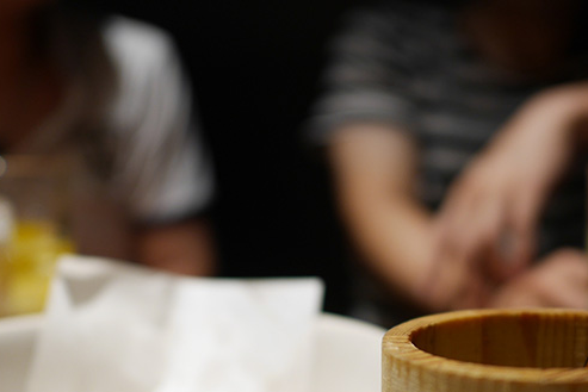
Can you tell how far the white paper napkin is from the camera (centimeters)? Number only.
37.0
What's the distance to the striped shirt from the camera position (centimeters)? Number only.
111.1
The point at [20, 285] vs the point at [163, 191], which is nearer the lens?
point at [20, 285]
I'd like the distance from the camera to the point at [25, 47]. Give it in centimeters. Number only.
94.2
From the camera, how far is the point at [280, 116] (centimeters)? Number only.
125.2
Distance of the striped shirt located at [465, 95] relative to the point at [20, 285] (centimeters)? Number only.
67.0
